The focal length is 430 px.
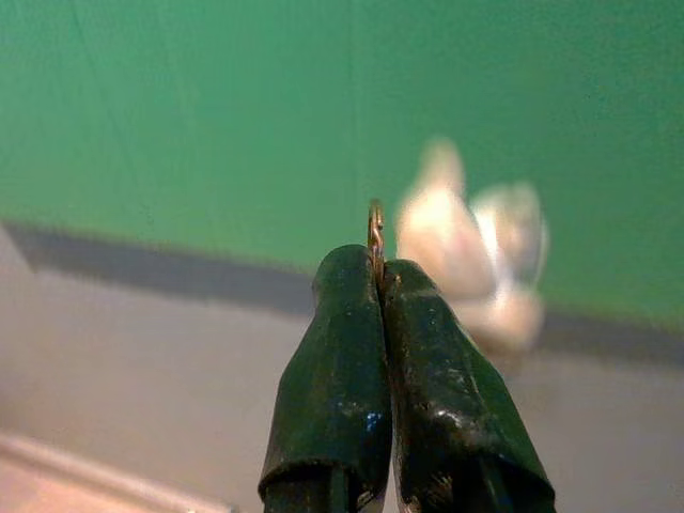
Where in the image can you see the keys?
[470,257]

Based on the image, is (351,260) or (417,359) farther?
(351,260)

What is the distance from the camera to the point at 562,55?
0.504 feet

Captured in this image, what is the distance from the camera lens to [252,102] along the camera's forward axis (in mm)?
197

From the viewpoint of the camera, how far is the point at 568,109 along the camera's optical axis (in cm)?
16.2

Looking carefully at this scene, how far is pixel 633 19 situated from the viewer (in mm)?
143

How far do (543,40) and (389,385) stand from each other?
0.146 metres

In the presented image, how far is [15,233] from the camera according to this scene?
0.355 metres

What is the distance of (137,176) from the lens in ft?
0.816

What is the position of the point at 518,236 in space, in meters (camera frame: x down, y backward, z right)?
(-0.006, -0.190, 0.078)

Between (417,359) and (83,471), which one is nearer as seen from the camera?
(417,359)

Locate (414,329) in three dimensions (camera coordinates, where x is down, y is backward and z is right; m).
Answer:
(0.012, -0.067, 0.011)

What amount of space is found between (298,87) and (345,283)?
0.445 ft

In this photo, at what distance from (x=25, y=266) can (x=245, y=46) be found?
1.099ft

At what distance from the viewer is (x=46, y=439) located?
801 millimetres

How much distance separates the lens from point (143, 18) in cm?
18.9

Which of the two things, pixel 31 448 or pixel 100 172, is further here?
pixel 31 448

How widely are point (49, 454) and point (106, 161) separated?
81.5 centimetres
